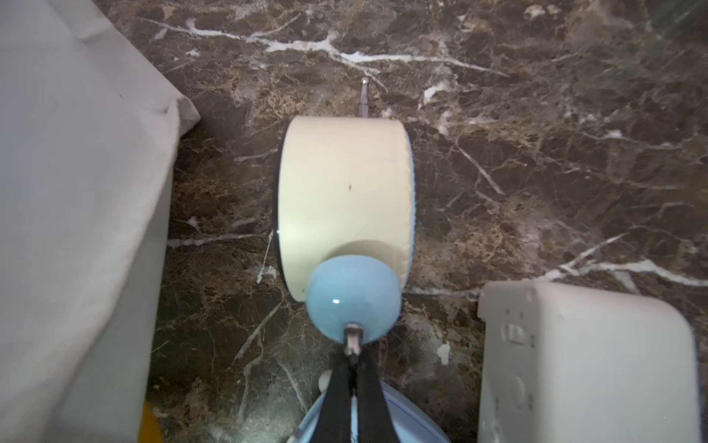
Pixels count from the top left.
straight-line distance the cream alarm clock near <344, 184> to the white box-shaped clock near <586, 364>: 11 centimetres.
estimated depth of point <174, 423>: 16 centimetres.
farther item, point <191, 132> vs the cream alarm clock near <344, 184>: Point <191, 132>.
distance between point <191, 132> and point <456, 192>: 21 centimetres.
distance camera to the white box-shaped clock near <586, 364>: 9 centimetres.
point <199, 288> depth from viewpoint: 18 centimetres.
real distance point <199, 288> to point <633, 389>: 22 centimetres.
